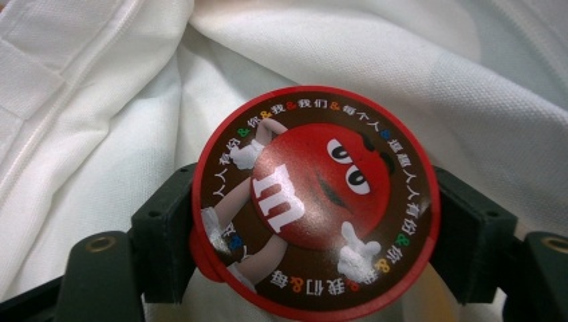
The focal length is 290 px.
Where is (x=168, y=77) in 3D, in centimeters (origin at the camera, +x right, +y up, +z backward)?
(-6.4, 4.7, -16.2)

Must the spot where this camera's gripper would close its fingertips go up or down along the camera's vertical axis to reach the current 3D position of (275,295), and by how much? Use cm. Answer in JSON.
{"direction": "down", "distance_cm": 1.7}

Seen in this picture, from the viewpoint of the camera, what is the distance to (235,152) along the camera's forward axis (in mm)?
67

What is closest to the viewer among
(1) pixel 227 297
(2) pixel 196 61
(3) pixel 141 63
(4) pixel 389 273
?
(4) pixel 389 273

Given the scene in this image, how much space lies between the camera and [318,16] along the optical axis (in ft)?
0.42

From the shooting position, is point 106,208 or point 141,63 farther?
point 141,63

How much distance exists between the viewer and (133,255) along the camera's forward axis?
0.06 meters

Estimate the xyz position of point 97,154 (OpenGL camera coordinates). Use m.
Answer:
(-0.085, 0.003, -0.133)

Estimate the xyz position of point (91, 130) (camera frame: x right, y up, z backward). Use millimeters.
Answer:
(-90, 15, -137)

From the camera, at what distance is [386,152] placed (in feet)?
0.22

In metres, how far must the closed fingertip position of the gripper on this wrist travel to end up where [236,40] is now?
0.09

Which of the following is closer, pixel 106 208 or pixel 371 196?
pixel 371 196

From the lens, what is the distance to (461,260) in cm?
7.0

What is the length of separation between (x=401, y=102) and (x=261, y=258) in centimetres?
7.8

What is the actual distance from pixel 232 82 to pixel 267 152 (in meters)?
0.12

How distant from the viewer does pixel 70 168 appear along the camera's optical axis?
128 mm

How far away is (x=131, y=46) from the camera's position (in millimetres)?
137

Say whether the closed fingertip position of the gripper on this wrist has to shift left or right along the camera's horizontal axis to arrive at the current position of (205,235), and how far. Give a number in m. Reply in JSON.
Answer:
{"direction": "left", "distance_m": 0.025}

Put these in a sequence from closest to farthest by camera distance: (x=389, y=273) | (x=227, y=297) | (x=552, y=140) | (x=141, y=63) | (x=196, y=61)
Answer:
(x=389, y=273)
(x=552, y=140)
(x=227, y=297)
(x=141, y=63)
(x=196, y=61)

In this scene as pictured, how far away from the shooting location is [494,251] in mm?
65

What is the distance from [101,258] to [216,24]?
13.3 centimetres

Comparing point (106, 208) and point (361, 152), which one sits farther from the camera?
point (106, 208)

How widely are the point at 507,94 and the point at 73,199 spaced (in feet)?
0.52

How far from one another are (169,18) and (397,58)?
113 mm

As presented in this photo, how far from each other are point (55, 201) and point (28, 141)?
0.093ft

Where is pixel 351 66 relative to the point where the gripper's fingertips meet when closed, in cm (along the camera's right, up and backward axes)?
(1.8, 4.5, -0.1)

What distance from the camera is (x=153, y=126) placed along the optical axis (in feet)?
0.46
